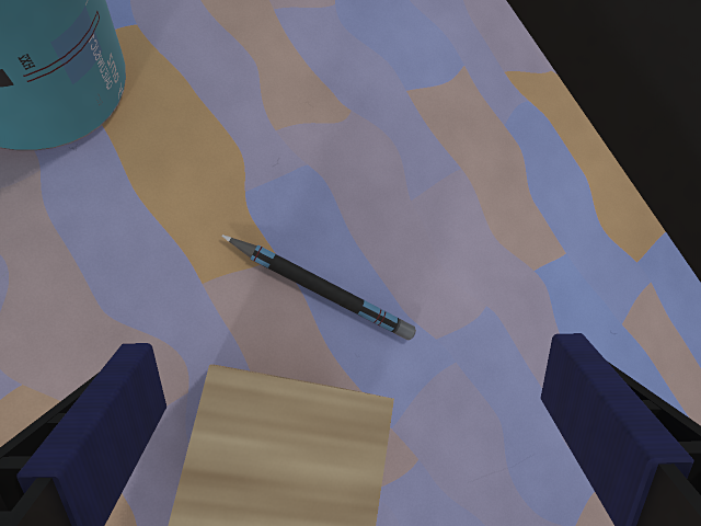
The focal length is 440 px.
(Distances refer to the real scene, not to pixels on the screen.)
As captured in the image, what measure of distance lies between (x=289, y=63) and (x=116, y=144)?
0.298 ft

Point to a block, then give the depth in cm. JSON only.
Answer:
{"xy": [283, 454], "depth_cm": 11.8}

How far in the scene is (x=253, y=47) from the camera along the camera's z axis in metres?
0.218

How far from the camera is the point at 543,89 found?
0.266 metres

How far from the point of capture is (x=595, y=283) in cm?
24.6

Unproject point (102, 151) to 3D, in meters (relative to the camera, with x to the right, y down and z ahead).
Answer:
(-0.105, -0.047, 0.188)

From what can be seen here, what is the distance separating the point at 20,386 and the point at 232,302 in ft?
0.264

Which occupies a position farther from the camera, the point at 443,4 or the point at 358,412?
the point at 443,4

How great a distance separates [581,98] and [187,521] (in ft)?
1.963

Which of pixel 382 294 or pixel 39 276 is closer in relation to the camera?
pixel 39 276

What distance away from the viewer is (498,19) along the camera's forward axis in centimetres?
26.7

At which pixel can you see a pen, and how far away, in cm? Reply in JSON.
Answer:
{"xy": [324, 288], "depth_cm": 19.5}

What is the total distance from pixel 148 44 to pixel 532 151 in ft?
0.676

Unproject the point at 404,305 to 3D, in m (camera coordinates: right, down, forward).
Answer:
(0.026, 0.020, 0.211)

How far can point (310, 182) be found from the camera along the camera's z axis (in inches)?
8.31

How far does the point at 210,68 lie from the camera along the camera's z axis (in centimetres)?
20.9

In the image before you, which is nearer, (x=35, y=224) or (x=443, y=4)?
(x=35, y=224)

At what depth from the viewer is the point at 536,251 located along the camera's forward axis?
239 mm

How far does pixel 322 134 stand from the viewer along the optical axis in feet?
0.716
